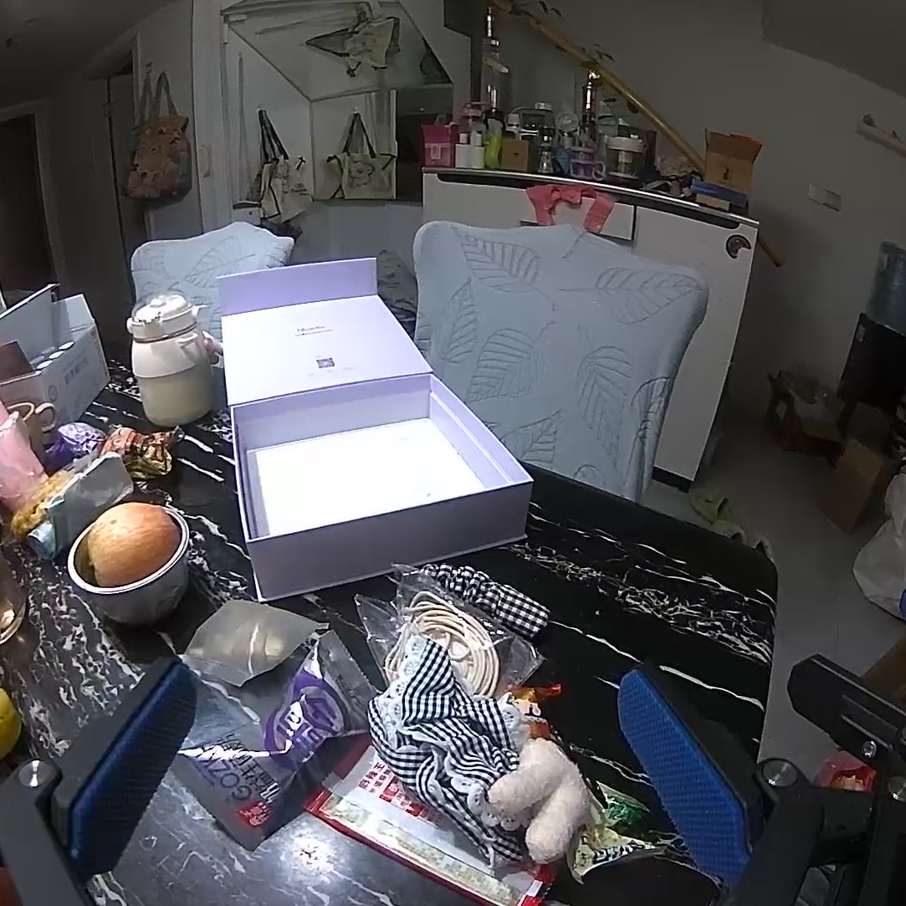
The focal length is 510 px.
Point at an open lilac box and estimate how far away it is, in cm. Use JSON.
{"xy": [380, 483], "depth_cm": 47.9}
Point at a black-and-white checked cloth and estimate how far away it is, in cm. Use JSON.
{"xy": [492, 756], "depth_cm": 21.4}
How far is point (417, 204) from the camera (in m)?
1.999
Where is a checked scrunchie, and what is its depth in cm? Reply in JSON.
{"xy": [488, 596], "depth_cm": 34.1}
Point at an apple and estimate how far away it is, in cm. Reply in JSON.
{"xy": [128, 555], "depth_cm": 31.2}
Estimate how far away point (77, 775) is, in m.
0.064
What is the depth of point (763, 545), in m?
1.331
